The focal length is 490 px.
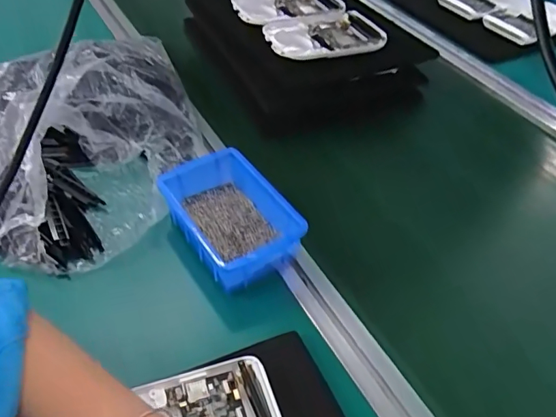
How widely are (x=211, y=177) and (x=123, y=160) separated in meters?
0.117

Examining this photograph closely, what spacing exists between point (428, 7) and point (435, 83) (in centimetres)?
28.0

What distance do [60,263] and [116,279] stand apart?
0.061 meters

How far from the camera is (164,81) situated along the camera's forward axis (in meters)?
0.644

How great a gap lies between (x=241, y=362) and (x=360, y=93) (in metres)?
0.423

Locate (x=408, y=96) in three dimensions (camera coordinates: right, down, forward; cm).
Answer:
(17.8, -15.4, 69.7)

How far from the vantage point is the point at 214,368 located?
0.393 metres

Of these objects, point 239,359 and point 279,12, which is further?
point 279,12

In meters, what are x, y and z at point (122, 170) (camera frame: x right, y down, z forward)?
(-0.186, -0.045, 0.571)

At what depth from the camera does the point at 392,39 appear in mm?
678

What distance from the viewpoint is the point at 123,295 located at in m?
0.464

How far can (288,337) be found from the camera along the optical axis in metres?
0.433

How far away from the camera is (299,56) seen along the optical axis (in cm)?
63.9

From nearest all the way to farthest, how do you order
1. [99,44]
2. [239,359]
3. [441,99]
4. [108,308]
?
[239,359] < [108,308] < [99,44] < [441,99]

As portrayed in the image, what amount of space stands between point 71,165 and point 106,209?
0.301 ft

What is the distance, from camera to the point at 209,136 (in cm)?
67.8

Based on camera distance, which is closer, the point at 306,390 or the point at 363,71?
the point at 306,390

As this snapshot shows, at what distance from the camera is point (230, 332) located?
44.9 cm

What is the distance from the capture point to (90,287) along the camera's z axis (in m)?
0.465

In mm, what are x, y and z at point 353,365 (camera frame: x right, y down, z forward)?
(65, 137, 431)

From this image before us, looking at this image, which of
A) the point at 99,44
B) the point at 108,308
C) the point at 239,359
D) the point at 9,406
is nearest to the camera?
the point at 9,406

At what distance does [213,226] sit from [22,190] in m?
0.205

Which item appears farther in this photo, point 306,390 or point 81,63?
point 81,63
